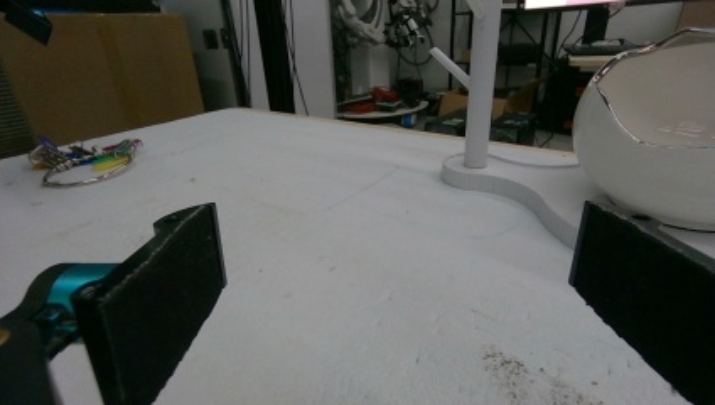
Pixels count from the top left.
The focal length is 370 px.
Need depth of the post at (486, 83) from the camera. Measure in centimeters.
29.5 centimeters from the camera.
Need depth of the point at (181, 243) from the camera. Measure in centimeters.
7.3 centimeters from the camera.
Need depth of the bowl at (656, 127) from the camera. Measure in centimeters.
25.9 centimeters from the camera.
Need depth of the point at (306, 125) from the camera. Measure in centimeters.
55.5 centimeters from the camera.
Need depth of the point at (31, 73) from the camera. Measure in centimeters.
145.8 centimeters from the camera.
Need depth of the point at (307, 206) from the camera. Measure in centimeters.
30.3 centimeters from the camera.
